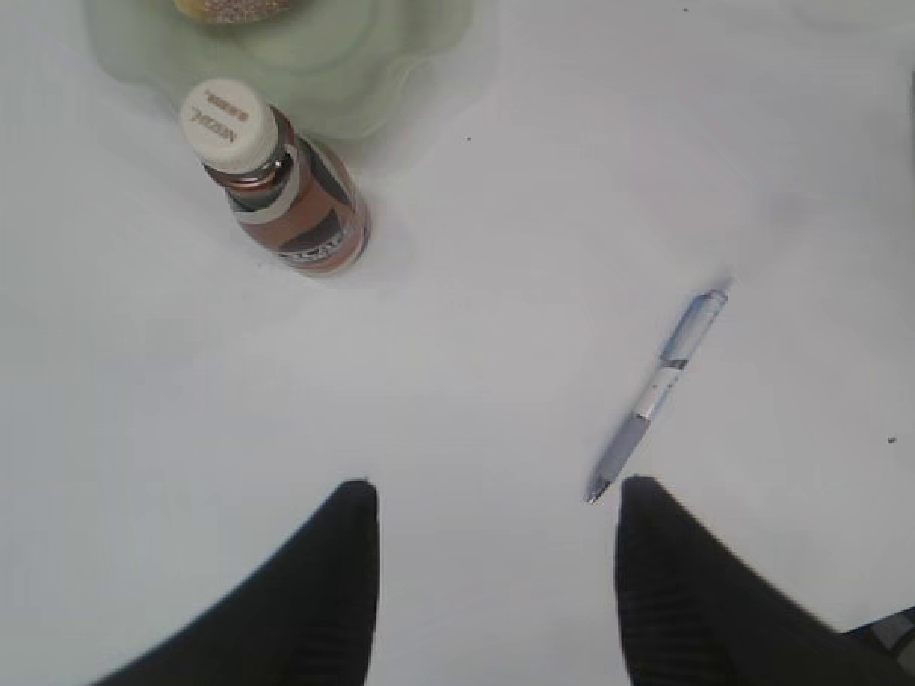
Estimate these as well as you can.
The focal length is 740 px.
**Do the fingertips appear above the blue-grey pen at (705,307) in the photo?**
No.

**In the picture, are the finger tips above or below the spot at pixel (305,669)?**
In the picture, the finger tips are above the spot at pixel (305,669).

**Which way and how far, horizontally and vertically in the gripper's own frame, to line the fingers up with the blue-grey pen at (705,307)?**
Go 12cm to the right and 6cm down.

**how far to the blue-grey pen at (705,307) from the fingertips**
I estimate 32cm.

